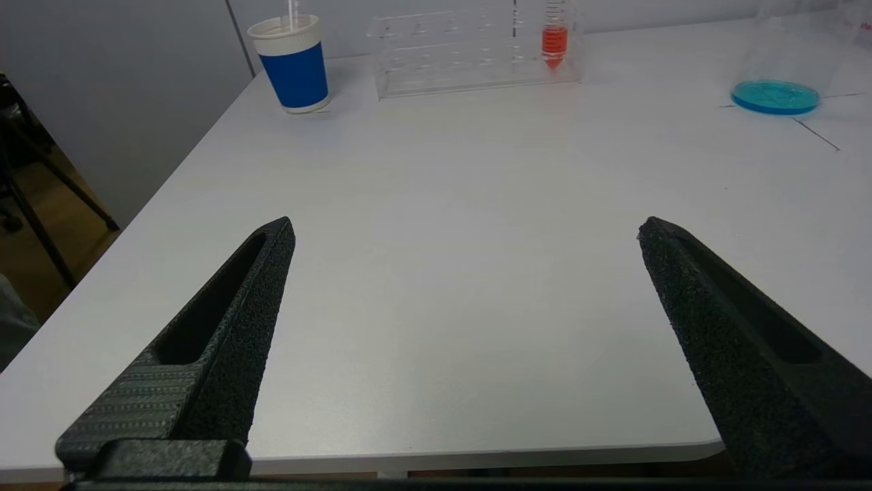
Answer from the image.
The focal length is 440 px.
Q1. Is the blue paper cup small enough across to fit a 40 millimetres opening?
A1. nope

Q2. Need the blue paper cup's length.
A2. Lengthwise, the blue paper cup comes in at around 93 millimetres.

